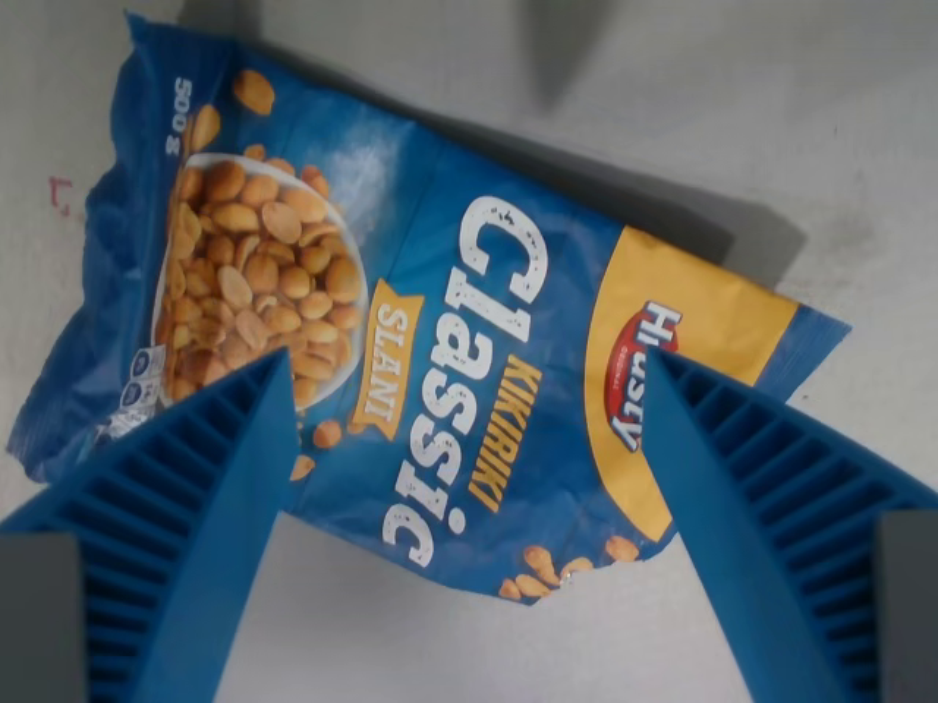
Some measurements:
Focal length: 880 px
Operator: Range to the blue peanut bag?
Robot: 0.276 meters
